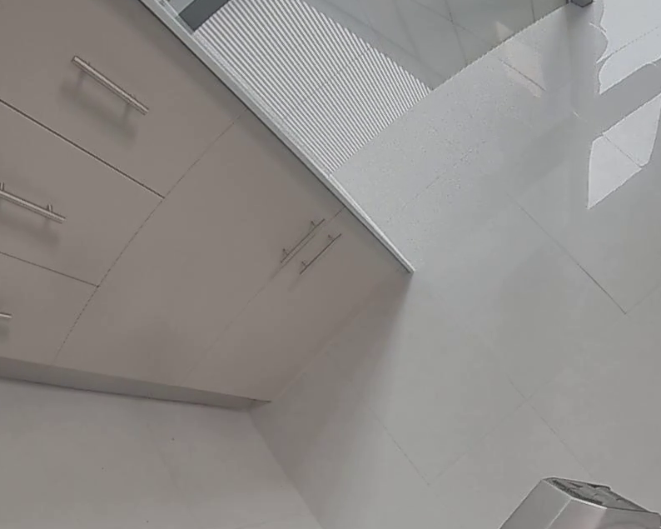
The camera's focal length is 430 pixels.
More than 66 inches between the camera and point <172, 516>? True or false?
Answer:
False
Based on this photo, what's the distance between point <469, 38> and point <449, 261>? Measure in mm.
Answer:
About 912 millimetres, straight-line.
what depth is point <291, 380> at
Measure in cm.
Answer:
Point <291, 380> sits about 154.1 centimetres away.
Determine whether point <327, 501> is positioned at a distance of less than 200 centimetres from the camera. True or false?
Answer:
True
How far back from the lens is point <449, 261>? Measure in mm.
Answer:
Depth: 1400 millimetres.
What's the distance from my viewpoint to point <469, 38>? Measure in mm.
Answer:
About 1632 millimetres.
